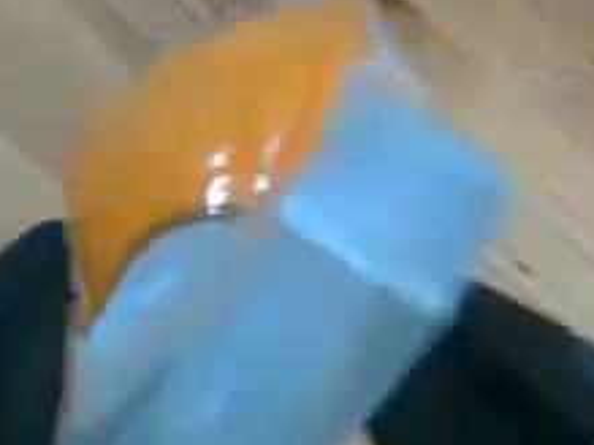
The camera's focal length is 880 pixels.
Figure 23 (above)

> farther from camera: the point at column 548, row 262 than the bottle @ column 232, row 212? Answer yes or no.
Yes
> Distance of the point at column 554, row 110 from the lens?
324 millimetres
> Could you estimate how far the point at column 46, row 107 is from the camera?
338 millimetres
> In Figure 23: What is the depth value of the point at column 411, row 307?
90 millimetres
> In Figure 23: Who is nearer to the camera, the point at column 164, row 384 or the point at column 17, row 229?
The point at column 164, row 384
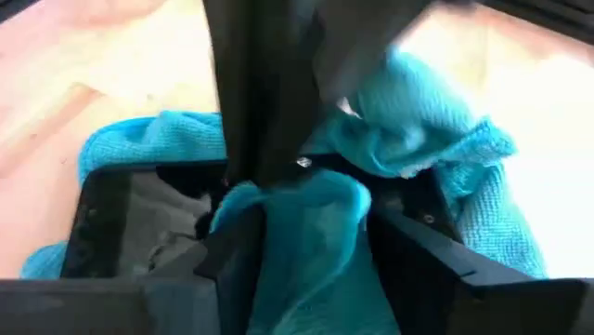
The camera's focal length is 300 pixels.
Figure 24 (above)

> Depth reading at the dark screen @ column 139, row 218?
116 millimetres
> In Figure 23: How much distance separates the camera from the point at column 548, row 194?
335 millimetres
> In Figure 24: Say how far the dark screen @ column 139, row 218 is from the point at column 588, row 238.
231 millimetres
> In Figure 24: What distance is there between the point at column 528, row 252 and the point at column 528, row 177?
88 millimetres
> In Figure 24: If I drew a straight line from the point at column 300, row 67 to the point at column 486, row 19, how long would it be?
286 millimetres
